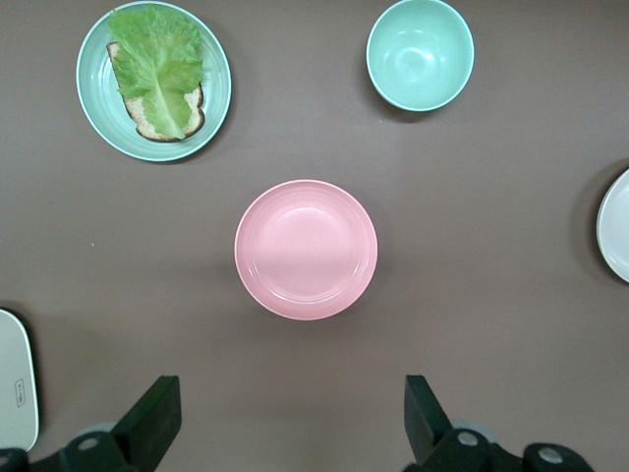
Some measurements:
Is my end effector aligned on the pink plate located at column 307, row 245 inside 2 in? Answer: yes
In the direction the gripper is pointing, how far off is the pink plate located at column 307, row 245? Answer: 0.391 m ahead.
